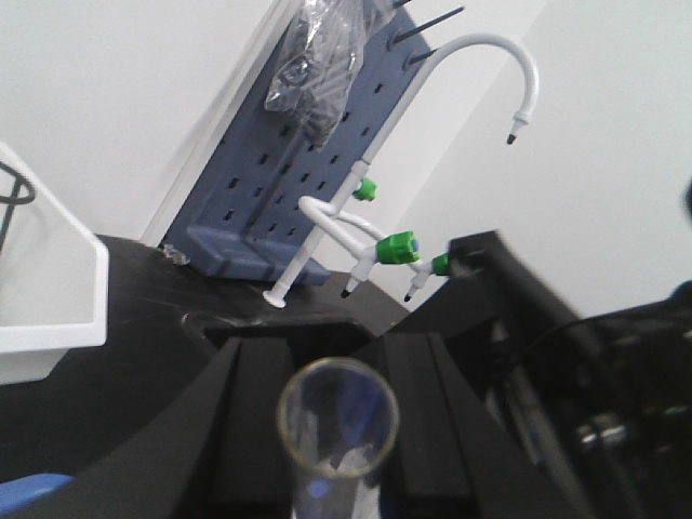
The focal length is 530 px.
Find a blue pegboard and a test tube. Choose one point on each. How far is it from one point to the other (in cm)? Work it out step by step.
Blue pegboard: pixel (241, 226), depth: about 91.9 cm
Test tube: pixel (337, 413), depth: about 9.5 cm
Gap across the image: about 16.4 cm
Depth gap = 91.9 - 9.5 = 82.4 cm
Total distance = sqrt(gap across the image^2 + depth gap^2) = sqrt(16.4^2 + 82.4^2) = 84.0 cm
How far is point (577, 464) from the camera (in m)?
0.154
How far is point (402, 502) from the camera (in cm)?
7.7
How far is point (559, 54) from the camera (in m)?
1.417
